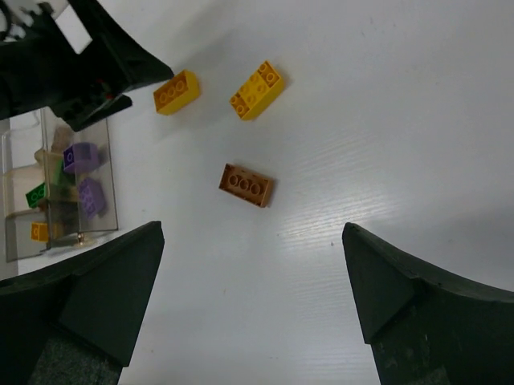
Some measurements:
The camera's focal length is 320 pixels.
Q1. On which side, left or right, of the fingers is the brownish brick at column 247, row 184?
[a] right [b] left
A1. [b] left

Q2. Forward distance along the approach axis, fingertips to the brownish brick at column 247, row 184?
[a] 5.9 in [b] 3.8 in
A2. [a] 5.9 in

